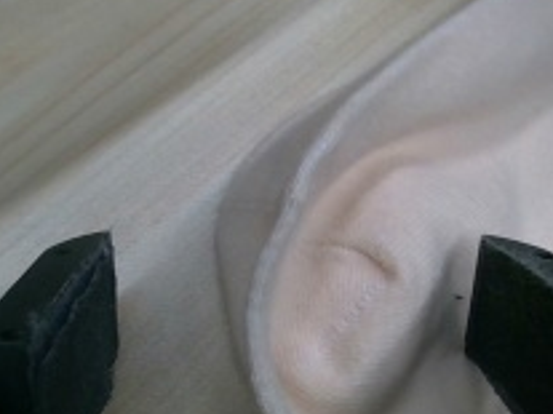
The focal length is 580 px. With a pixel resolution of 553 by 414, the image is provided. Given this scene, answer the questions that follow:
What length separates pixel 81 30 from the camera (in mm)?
135

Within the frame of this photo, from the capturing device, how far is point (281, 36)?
14.4 cm

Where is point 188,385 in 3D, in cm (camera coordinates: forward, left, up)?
(10.4, 1.6, -3.3)

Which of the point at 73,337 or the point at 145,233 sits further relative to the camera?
the point at 145,233

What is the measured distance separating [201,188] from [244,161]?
0.011 metres

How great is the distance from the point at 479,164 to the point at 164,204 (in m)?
0.063

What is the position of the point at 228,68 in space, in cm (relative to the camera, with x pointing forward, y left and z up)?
(13.7, 1.2, 3.2)

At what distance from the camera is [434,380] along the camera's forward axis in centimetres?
9.4

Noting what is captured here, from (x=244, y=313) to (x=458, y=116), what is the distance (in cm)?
5.6

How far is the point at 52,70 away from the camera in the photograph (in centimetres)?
12.9

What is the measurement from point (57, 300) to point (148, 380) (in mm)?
39

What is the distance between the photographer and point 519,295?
0.082m

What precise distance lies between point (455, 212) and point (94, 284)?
0.063m

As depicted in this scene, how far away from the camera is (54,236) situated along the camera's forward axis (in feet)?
0.368

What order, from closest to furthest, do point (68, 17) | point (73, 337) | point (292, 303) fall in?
1. point (73, 337)
2. point (292, 303)
3. point (68, 17)

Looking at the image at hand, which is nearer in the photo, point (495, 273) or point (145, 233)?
point (495, 273)

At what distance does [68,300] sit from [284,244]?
0.125 feet

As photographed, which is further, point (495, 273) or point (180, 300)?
point (180, 300)

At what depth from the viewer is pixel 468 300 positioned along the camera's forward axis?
10.0 centimetres

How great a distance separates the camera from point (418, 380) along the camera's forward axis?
9.4 centimetres

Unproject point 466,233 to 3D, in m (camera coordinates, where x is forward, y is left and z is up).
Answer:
(0.105, -0.033, -0.005)

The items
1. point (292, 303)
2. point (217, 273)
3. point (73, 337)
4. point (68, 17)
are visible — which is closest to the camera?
point (73, 337)

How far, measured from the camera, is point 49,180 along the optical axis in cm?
11.7
